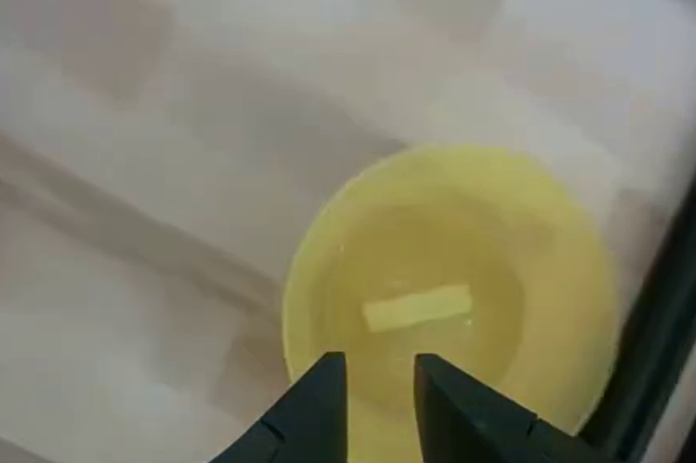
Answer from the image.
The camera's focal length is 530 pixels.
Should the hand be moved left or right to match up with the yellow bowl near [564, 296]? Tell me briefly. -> The lateral correction needed for the yellow bowl near [564, 296] is to the right.
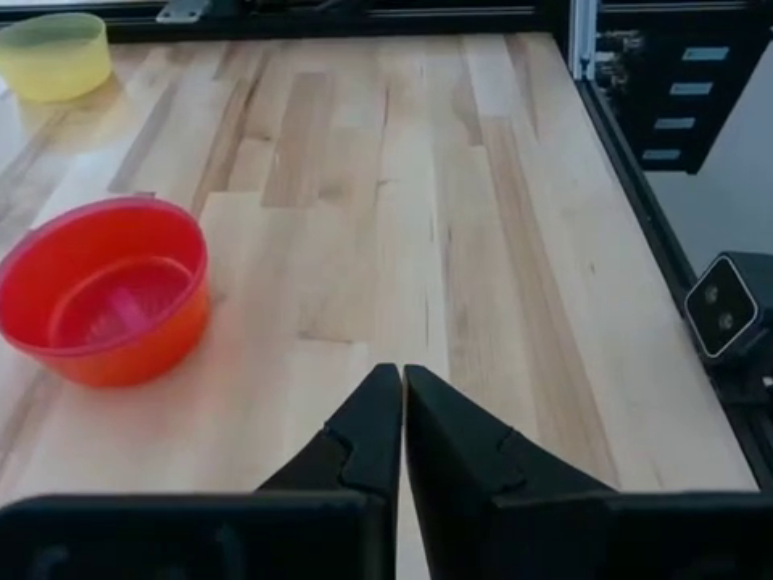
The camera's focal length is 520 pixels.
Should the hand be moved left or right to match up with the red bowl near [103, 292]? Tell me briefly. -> The lateral correction needed for the red bowl near [103, 292] is to the left.
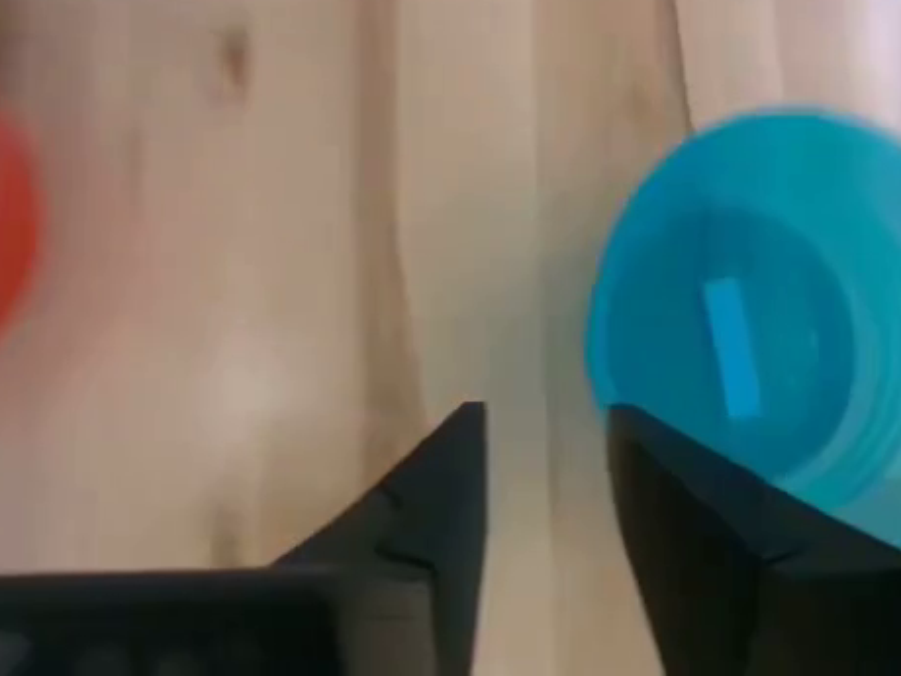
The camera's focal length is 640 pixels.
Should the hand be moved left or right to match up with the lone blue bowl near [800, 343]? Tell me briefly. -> The lateral correction needed for the lone blue bowl near [800, 343] is to the right.
